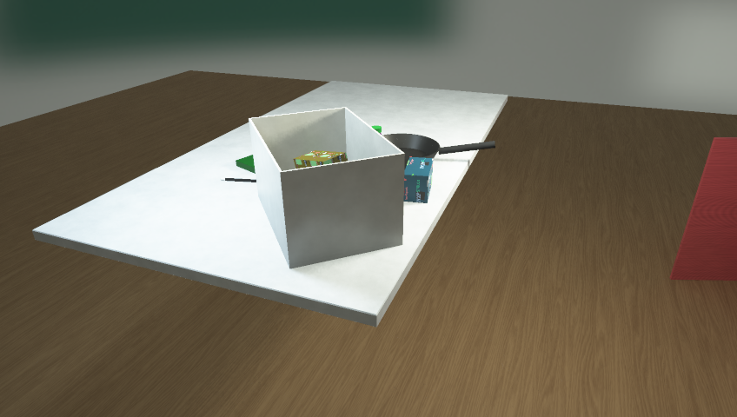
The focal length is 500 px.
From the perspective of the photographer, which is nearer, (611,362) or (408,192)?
(408,192)

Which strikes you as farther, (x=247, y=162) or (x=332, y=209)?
(x=247, y=162)

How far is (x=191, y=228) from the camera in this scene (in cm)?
121.2

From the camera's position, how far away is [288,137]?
1.320 meters

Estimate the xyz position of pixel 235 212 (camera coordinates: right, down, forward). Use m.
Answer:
(-0.342, 0.010, 1.283)

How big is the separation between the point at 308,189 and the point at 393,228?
22.1 cm

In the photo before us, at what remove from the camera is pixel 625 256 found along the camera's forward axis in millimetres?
2606

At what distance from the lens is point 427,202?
4.310 feet

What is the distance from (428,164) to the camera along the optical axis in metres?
1.349

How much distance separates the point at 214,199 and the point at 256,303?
1.052 meters

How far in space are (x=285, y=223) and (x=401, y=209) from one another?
0.840 ft

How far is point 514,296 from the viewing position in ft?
7.596

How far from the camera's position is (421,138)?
1663 mm

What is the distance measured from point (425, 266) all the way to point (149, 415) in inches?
54.87

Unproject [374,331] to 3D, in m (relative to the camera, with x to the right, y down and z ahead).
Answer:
(0.024, 0.520, 2.114)

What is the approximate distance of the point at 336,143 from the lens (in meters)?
1.378

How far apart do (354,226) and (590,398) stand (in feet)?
4.165

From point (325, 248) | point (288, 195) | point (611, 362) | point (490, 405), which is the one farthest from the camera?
point (611, 362)

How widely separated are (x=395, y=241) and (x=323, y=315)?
119.3 cm

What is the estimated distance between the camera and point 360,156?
129.1 centimetres

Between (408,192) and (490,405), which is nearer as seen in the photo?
(408,192)

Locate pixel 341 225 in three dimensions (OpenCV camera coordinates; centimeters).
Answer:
(-5.7, 3.6, 104.8)

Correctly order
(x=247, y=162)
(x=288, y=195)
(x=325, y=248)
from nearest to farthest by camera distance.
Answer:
(x=288, y=195) → (x=325, y=248) → (x=247, y=162)
